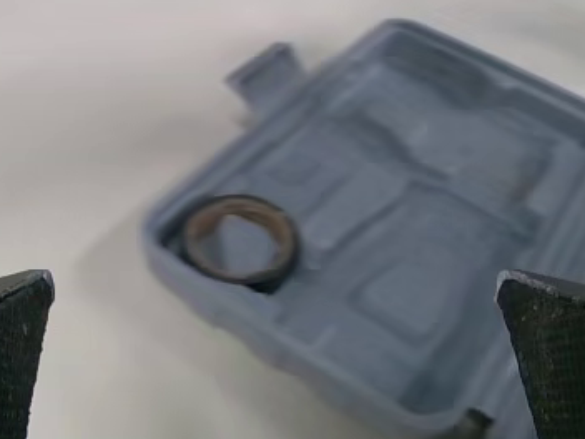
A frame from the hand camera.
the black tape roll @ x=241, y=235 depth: 24 cm
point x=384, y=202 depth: 26 cm
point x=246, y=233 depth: 24 cm
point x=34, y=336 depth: 9 cm
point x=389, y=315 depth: 23 cm
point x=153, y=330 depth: 21 cm
